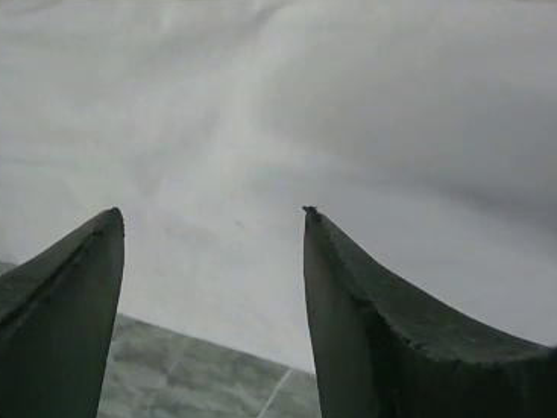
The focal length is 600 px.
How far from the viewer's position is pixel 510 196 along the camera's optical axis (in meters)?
0.165

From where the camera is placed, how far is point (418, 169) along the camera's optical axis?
17.1 cm

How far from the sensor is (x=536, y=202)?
0.534ft

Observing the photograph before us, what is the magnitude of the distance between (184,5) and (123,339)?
0.147 metres

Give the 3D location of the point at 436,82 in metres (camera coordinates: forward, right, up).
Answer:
(0.160, 0.042, 0.034)

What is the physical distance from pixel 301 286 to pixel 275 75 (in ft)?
0.233

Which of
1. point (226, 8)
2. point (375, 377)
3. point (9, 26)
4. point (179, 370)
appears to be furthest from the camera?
point (179, 370)

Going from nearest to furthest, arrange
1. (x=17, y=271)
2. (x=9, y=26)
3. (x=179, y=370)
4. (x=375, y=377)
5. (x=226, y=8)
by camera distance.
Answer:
(x=375, y=377) < (x=17, y=271) < (x=226, y=8) < (x=9, y=26) < (x=179, y=370)

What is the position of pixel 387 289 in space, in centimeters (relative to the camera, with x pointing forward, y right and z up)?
(9.7, 1.7, -1.2)

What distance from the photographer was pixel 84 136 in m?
0.211

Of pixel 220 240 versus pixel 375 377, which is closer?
pixel 375 377

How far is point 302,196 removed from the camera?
190 millimetres

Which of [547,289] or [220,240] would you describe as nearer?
[547,289]

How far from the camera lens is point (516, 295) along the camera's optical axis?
176 millimetres

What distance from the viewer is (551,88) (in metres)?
0.150

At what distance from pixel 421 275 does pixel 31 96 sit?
0.150 meters

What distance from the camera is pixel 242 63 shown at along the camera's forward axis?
178mm

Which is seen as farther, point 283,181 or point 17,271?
point 283,181

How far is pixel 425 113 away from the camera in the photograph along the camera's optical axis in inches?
6.47

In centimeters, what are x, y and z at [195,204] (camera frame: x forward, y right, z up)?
(20.5, -2.9, 0.2)

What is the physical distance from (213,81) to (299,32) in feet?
0.107

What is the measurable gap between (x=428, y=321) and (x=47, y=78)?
0.556 feet

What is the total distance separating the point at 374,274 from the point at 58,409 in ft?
0.185
